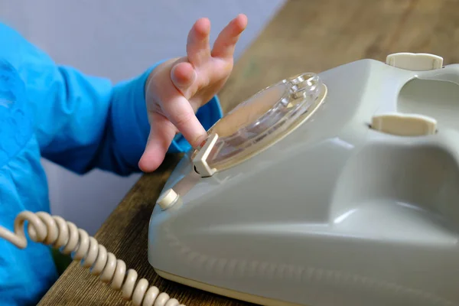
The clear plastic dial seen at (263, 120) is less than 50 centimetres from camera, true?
Yep.

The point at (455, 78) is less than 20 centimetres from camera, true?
Nope.

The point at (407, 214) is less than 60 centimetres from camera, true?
Yep.

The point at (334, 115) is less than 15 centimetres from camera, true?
Nope.

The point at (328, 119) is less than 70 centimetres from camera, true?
Yep.

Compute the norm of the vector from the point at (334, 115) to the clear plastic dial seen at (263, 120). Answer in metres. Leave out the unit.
0.037

